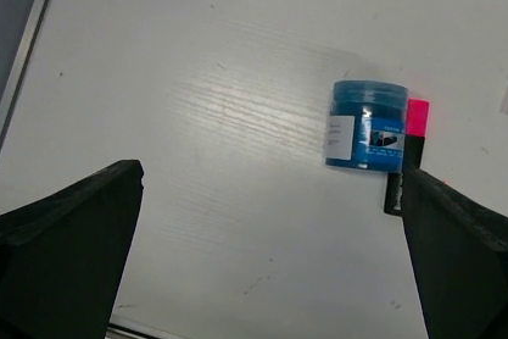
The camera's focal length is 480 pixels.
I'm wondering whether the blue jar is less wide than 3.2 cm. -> No.
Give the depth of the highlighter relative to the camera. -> 42.2 cm.
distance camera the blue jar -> 37.7 cm.
